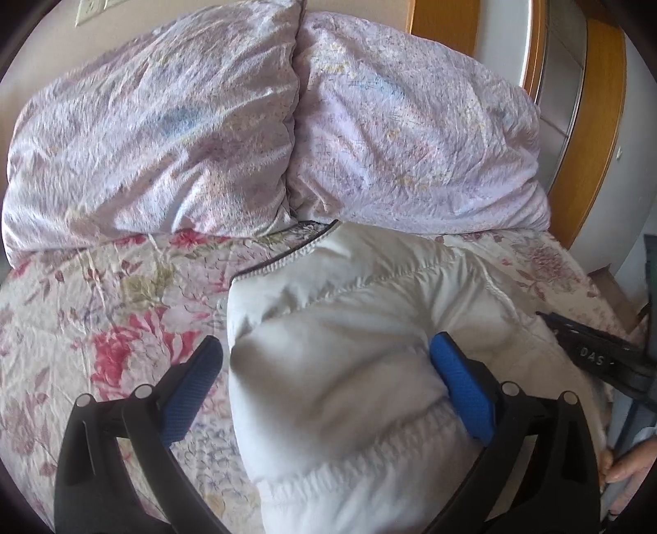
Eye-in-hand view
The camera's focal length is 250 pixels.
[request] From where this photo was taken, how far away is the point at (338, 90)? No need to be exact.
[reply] 27 centimeters
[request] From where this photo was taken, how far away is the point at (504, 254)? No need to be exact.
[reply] 33 centimeters
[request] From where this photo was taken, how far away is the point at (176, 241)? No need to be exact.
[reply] 27 centimeters
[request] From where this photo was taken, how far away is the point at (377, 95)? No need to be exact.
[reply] 27 centimeters
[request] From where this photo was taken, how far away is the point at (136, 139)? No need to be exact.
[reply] 22 centimeters
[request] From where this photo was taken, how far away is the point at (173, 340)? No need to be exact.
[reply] 18 centimeters
